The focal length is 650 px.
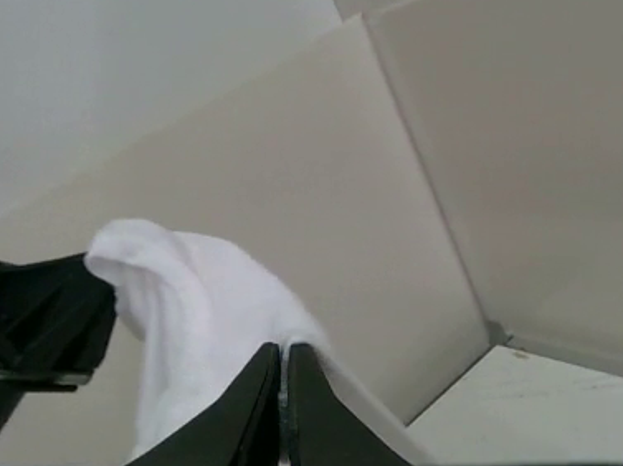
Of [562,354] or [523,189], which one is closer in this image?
[523,189]

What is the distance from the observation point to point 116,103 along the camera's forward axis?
78.5 cm

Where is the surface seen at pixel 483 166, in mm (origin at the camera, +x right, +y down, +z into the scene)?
(234, -91, 896)

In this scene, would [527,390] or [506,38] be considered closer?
[506,38]

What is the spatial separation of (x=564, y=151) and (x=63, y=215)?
584 mm

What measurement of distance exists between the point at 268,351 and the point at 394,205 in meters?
0.89

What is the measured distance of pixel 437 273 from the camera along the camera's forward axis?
1064 mm

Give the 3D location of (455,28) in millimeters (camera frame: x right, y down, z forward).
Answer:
(173, -245, 798)

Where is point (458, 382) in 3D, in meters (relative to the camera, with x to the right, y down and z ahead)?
(0.230, 0.235, 1.008)

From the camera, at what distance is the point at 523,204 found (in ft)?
2.86

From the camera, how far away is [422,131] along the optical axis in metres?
0.96

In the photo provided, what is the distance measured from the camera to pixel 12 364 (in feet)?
1.15

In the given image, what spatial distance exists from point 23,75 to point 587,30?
1.965 feet

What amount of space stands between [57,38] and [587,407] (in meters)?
0.79

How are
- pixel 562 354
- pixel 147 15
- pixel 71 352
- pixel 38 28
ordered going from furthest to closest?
pixel 562 354 → pixel 147 15 → pixel 38 28 → pixel 71 352

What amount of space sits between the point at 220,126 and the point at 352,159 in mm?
212

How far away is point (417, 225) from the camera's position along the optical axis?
1036 millimetres

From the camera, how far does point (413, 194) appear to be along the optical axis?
1.03m

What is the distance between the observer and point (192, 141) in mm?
831

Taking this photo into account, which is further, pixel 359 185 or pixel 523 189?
pixel 359 185

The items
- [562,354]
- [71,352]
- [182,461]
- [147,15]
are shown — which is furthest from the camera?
[562,354]

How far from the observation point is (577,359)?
36.39 inches

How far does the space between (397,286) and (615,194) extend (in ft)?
1.23
